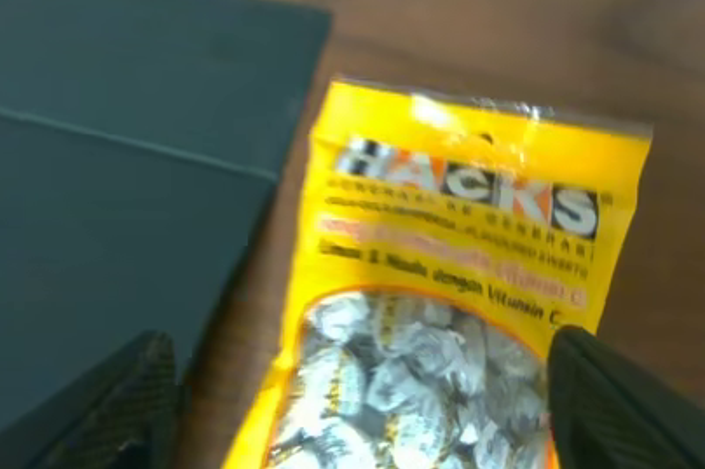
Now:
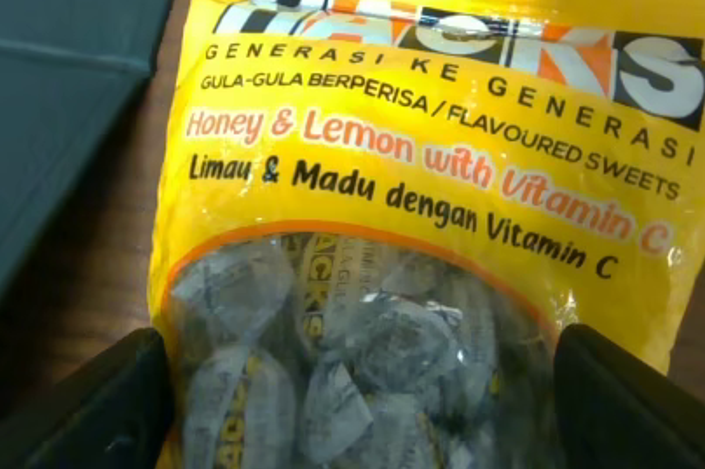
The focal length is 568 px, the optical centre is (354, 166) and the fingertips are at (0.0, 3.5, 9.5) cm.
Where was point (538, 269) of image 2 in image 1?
[515, 315]
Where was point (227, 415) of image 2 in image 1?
[331, 382]
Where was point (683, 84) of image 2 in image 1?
[585, 218]
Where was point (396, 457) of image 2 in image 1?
[426, 410]
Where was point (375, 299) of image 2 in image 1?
[418, 327]
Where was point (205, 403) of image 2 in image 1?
[321, 377]
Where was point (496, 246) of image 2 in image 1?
[493, 303]
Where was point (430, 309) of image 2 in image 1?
[449, 335]
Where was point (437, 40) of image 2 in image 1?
[458, 187]
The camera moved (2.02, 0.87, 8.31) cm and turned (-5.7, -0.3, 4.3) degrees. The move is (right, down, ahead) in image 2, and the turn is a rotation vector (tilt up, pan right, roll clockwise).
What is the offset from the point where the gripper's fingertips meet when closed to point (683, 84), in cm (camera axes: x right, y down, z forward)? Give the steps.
Match in image 1: (585, 218)
Lens distortion: small
Without the rotation = (585, 218) rotated by (5.7, 0.3, -4.3) degrees = (589, 144)
Disparity in x = 589 - 683 = -94 px
Pixels from centre = 589 - 354 = 235 px
Depth = (focal length * move right - pixels from centre * move ahead) / disparity = (568 * 2.02 - 235 * 8.31) / (-94) = (1147.36 - 1952.85) / (-94) = -805.49 / (-94) = 8.6 cm
Right of the camera = (x - centre x) * depth / focal length = (683 - 354) * 8.6 / 568 = 5.0 cm
Down from the camera = (y - centre y) * depth / focal length = (84 - 166) * 8.6 / 568 = -1.2 cm
Offset = (right, down, depth) - fingertips = (5.0, -1.2, 8.6) - (0.0, 3.5, 9.5) = (5.0, -4.7, -0.9) cm
Between the fingers? no
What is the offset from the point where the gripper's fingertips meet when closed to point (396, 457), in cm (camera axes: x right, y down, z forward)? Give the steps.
Match in image 1: (426, 410)
Lens distortion: small
Without the rotation = (426, 410) rotated by (5.7, 0.3, -4.3) degrees = (442, 340)
Disparity in y = 340 - 457 = -117 px
Pixels from centre = 340 - 166 = 174 px
Depth = (focal length * move down - pixels from centre * move ahead) / disparity = (568 * 0.87 - 174 * 8.31) / (-117) = (494.16 - 1445.94) / (-117) = -951.78 / (-117) = 8.1 cm
Right of the camera = (x - centre x) * depth / focal length = (396 - 354) * 8.1 / 568 = 0.6 cm
Down from the camera = (y - centre y) * depth / focal length = (457 - 166) * 8.1 / 568 = 4.1 cm
Offset = (right, down, depth) - fingertips = (0.6, 4.1, 8.1) - (0.0, 3.5, 9.5) = (0.6, 0.6, -1.4) cm
Between the fingers? yes
